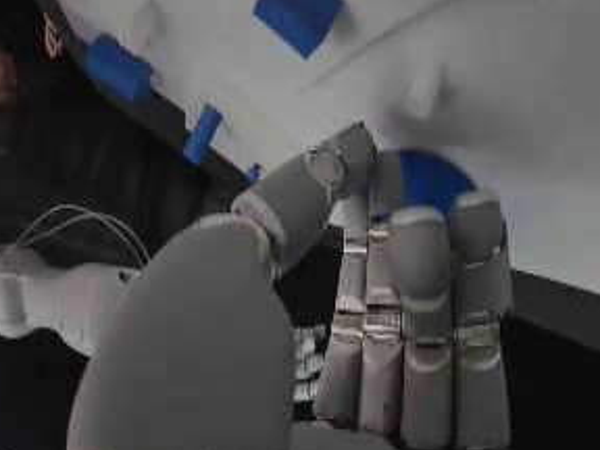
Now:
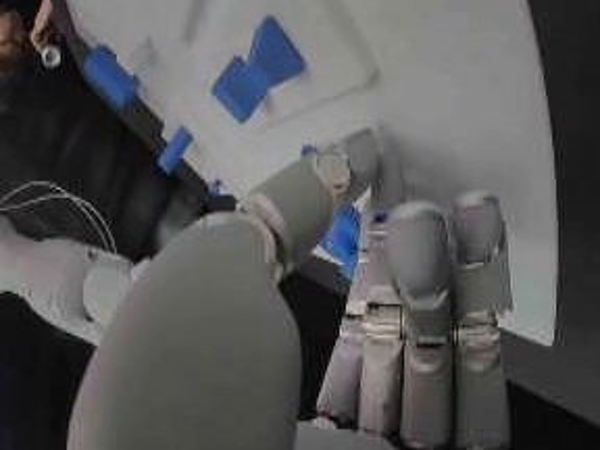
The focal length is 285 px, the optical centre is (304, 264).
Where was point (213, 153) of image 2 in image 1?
[250, 129]
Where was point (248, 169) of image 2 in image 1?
[294, 143]
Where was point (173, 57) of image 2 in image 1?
[188, 8]
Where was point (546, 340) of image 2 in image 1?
out of view
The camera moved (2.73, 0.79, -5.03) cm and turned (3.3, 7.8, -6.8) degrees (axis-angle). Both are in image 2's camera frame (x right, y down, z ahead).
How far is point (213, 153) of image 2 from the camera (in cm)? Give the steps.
In image 1: (250, 129)
Lens distortion: too large to triangulate
Depth ≈ 27.4 cm
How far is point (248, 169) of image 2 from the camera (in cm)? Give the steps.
In image 1: (294, 143)
Lens distortion: too large to triangulate
Depth ≈ 25.2 cm
